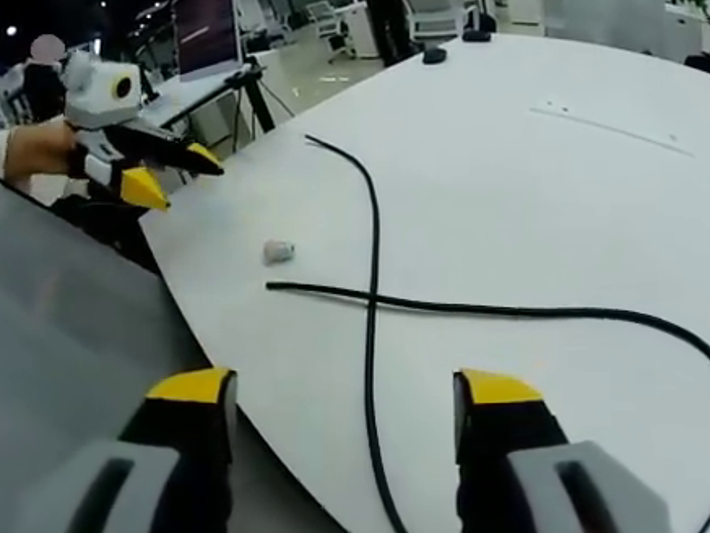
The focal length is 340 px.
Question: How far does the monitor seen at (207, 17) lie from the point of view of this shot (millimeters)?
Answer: 546 millimeters

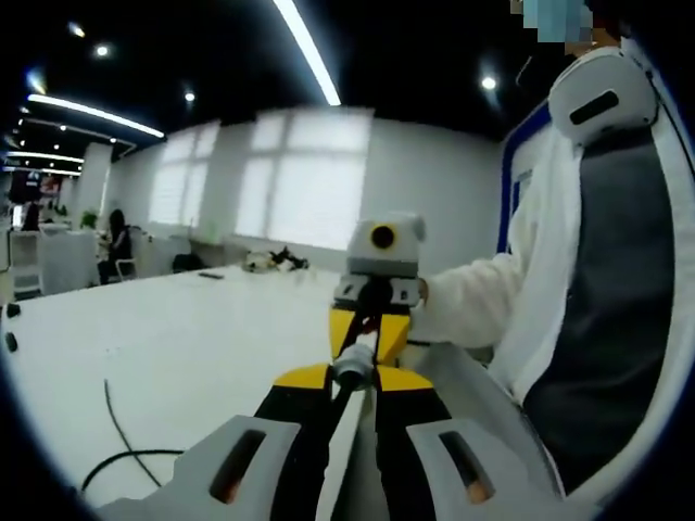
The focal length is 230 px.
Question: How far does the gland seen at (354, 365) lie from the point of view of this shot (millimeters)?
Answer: 112 millimeters

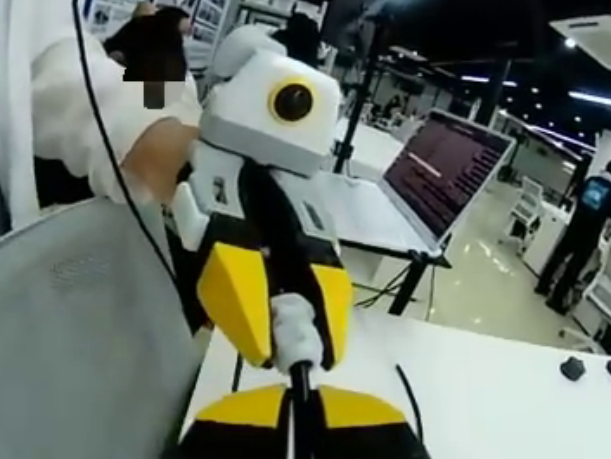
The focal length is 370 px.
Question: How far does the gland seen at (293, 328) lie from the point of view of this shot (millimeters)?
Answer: 130 millimeters

